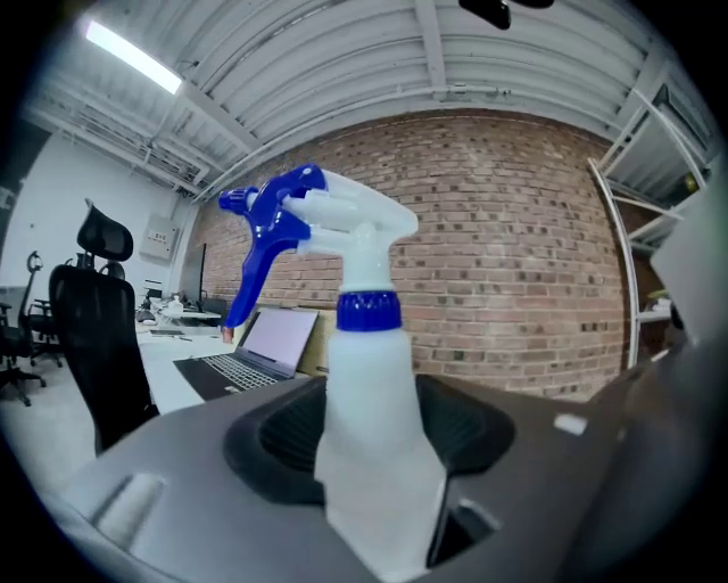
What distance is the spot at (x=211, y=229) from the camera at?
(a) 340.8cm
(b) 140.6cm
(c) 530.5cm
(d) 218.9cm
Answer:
(b)
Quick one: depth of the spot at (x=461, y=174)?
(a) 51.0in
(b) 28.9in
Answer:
(b)
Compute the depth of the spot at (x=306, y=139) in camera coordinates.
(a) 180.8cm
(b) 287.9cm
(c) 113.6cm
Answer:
(c)
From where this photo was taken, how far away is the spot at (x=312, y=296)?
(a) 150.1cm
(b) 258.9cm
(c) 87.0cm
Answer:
(c)
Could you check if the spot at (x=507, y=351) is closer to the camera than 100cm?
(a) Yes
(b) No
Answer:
(a)
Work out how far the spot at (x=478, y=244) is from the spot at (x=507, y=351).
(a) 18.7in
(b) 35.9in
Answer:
(a)
